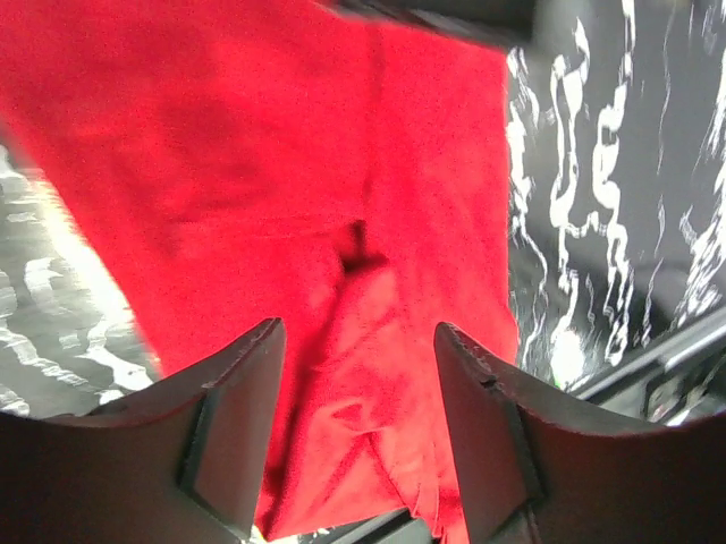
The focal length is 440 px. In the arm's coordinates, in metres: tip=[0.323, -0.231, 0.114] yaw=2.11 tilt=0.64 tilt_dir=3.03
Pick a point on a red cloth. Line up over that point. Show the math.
Red cloth: pixel (285, 170)
Spot straight below the gripper: (293, 260)
Gap right in the image: about -0.002 m
Gap up in the image: about 0.043 m
Image right, in the arm's axes = (cos(yaw), sin(yaw)) = (cos(2.11), sin(2.11)) = (-0.513, 0.858)
Image up, in the arm's axes = (-sin(yaw), cos(yaw)) = (-0.858, -0.513)
Move = gap right * image right + gap up * image up = -0.002 * (-0.513, 0.858) + 0.043 * (-0.858, -0.513) = (-0.036, -0.024) m
Target = tip + move = (0.323, -0.231) + (-0.036, -0.024) = (0.287, -0.255) m
Length of the move = sqrt((-0.036)^2 + (-0.024)^2) = 0.043 m
Already lined up (within 0.02 m)? 0.043 >= 0.02, so no
